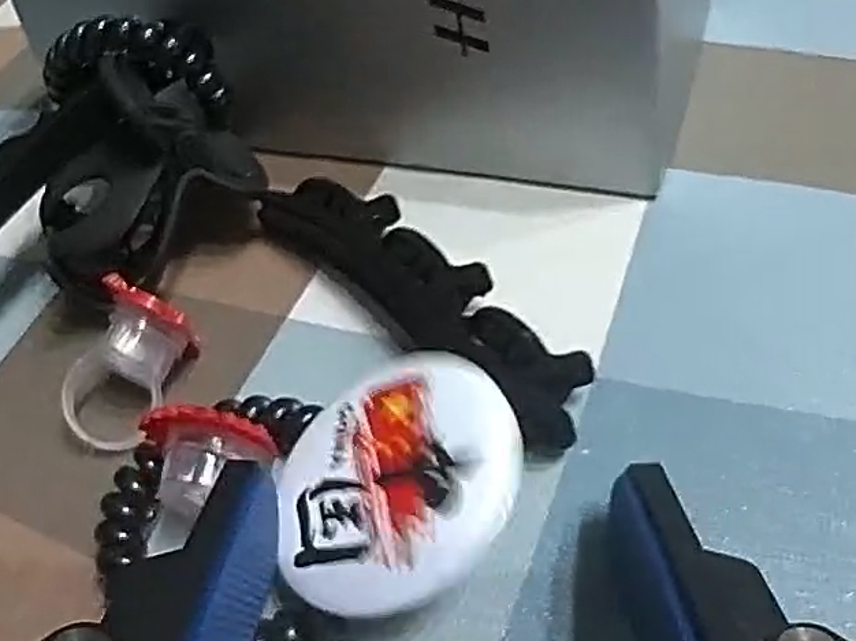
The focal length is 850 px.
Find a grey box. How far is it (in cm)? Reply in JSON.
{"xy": [510, 6], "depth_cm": 16.1}
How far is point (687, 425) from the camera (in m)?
0.138
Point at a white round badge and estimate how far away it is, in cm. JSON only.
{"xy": [405, 474], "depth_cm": 11.9}
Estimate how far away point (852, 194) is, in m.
0.173
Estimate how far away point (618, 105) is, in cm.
16.8
